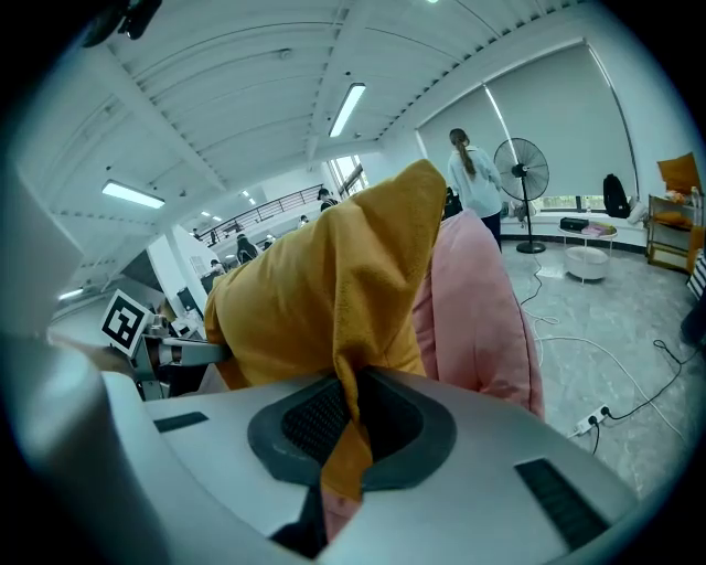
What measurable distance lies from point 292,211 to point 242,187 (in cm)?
356.8

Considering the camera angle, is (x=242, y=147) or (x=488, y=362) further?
(x=242, y=147)

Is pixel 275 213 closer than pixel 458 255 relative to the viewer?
No

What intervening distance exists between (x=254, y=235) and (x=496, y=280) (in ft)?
25.18

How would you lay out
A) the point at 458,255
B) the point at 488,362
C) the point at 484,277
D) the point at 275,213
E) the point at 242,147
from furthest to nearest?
the point at 275,213 > the point at 242,147 > the point at 458,255 > the point at 484,277 > the point at 488,362

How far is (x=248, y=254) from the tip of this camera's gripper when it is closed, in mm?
3273

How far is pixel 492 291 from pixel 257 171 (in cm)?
414.8

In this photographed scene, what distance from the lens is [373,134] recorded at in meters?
3.16

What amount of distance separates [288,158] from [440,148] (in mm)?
3137

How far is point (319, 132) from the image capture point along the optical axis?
91.19 inches

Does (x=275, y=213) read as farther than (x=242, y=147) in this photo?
Yes

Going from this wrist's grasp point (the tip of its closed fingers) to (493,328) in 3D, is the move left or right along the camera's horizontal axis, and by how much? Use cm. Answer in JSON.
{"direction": "right", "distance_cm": 20.5}

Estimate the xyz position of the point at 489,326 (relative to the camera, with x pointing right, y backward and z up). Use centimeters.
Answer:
(19.3, -19.7, -6.1)

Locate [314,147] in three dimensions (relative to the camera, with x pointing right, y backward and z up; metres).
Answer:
(-0.778, -2.640, 2.652)

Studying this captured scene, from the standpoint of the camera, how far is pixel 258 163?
2.67m

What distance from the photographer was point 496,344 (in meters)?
0.18

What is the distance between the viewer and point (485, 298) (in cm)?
21.3

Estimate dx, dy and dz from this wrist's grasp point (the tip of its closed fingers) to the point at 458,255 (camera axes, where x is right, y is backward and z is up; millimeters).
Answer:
(187, -154, 103)

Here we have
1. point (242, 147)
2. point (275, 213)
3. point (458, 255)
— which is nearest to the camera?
point (458, 255)

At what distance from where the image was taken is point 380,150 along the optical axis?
12.002 ft

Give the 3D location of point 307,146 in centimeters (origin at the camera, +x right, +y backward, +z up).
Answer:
(-96.9, -272.9, 279.4)

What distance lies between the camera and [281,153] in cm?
269.9

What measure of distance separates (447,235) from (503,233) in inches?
121.24

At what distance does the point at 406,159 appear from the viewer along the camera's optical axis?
326.4 cm

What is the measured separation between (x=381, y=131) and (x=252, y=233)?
5.94 m

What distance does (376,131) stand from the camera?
307.2 centimetres

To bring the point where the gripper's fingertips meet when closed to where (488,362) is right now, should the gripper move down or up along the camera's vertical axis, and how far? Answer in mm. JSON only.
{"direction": "down", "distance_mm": 61}
